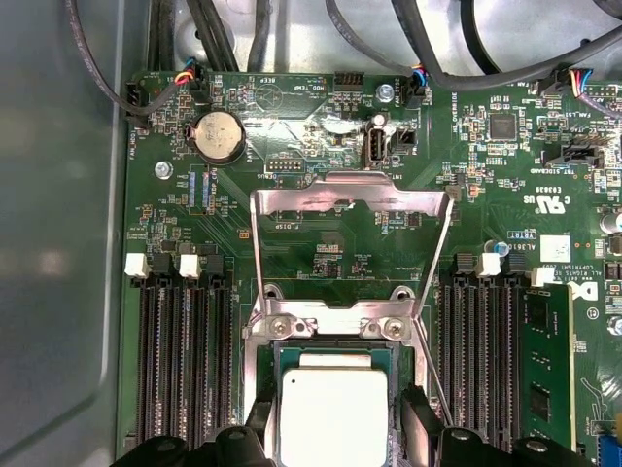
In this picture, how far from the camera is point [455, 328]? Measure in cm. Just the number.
15.8

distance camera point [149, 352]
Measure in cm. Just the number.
15.6

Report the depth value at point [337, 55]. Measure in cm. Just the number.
18.3

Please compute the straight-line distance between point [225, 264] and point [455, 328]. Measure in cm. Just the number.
9.9

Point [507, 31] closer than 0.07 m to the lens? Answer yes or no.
no

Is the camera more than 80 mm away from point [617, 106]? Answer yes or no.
yes

